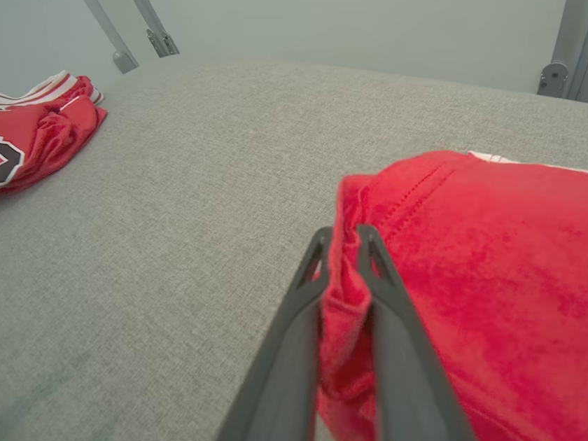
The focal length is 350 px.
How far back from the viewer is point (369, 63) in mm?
657

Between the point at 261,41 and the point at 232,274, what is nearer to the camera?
the point at 232,274

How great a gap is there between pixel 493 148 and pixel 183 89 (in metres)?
0.34

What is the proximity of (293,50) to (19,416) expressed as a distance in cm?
74.8

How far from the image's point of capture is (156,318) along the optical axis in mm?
210

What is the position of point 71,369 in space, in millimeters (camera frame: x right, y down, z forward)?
(-125, 84, 210)

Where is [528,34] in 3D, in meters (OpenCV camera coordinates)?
(0.339, -0.271, 0.452)

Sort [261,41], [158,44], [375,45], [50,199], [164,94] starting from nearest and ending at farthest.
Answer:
[50,199], [164,94], [375,45], [261,41], [158,44]

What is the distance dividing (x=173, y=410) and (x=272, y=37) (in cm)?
77.7

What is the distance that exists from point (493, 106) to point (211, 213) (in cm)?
23.0

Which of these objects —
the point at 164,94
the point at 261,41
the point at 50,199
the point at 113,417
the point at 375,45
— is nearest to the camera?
the point at 113,417

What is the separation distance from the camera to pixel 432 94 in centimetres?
28.5

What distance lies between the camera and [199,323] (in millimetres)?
198

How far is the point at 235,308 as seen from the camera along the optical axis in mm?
196

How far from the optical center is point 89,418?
0.616 ft

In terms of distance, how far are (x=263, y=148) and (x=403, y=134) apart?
0.365ft

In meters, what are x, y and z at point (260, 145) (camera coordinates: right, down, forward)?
(-0.027, -0.062, 0.286)

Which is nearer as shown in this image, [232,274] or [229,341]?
[229,341]

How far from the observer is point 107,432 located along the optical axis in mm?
180

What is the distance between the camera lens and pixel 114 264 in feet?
0.81

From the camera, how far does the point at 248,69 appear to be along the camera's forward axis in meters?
0.41

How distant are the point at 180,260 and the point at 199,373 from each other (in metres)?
0.08

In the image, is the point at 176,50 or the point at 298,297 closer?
the point at 298,297
